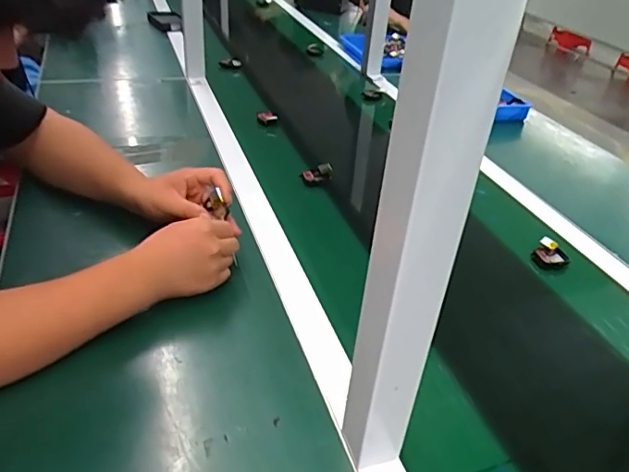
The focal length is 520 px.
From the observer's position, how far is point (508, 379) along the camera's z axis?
0.655 meters

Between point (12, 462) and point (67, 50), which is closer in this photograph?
point (12, 462)

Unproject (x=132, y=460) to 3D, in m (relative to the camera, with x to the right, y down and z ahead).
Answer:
(-0.149, 0.184, 0.436)

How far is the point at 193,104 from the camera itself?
1.162 meters

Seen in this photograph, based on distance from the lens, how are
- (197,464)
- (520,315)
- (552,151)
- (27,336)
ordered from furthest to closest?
(552,151), (520,315), (27,336), (197,464)

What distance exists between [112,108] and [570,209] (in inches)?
34.02

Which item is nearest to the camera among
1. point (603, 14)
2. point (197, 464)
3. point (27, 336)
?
point (603, 14)

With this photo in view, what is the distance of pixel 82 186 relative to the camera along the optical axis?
2.366 feet

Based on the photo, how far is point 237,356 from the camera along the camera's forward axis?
53.3 cm

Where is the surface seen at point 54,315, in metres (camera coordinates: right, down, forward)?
(-0.242, 0.074, 0.498)

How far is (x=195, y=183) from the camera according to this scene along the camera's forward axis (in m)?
0.651

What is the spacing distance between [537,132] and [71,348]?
981mm

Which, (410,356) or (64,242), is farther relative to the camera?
(64,242)

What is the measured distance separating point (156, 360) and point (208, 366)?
0.168 ft

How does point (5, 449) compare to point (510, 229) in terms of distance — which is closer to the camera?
point (5, 449)

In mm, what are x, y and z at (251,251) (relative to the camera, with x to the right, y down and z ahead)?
(-79, 19, 655)

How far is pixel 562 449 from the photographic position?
711 millimetres

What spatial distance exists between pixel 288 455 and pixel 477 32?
36.4 cm

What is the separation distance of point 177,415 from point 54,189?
0.430 metres

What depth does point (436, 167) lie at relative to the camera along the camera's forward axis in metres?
0.282

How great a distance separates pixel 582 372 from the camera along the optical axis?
2.031ft

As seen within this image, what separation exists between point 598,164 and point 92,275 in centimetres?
91.1

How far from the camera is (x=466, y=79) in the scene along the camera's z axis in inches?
9.90
